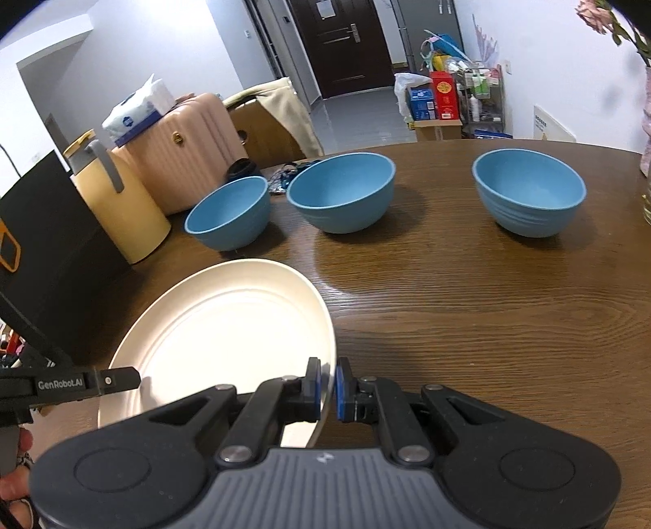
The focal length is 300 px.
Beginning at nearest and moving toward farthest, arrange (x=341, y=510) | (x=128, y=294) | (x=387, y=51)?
(x=341, y=510), (x=128, y=294), (x=387, y=51)

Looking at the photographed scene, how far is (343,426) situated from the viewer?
0.781 ft

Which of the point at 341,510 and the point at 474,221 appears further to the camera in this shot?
the point at 474,221

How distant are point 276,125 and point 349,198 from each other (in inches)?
17.02

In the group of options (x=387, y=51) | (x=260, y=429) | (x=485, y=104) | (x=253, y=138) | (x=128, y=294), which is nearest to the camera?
(x=260, y=429)

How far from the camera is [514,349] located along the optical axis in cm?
23.9

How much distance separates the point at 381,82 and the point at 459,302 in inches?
191.10

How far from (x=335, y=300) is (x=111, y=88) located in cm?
363.7

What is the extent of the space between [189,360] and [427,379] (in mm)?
198

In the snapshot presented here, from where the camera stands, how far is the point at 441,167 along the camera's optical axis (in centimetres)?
46.8

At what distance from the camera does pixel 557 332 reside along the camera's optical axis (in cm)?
23.1

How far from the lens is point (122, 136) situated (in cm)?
46.8

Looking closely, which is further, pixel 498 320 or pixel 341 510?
pixel 498 320

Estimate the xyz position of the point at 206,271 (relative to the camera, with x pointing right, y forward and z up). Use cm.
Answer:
(-9.3, 21.9, 1.6)

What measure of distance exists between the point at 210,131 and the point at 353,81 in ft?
14.87

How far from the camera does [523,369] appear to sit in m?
0.22

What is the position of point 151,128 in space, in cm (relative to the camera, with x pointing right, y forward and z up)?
(-35.9, 47.3, 33.6)

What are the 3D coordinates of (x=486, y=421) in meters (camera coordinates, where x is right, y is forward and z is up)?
(0.043, 0.069, -0.035)

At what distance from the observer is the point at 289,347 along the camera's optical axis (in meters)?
0.18

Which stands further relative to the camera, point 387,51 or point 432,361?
point 387,51

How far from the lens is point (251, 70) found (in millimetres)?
2342

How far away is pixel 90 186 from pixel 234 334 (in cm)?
52.3

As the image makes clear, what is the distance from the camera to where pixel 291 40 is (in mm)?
3201
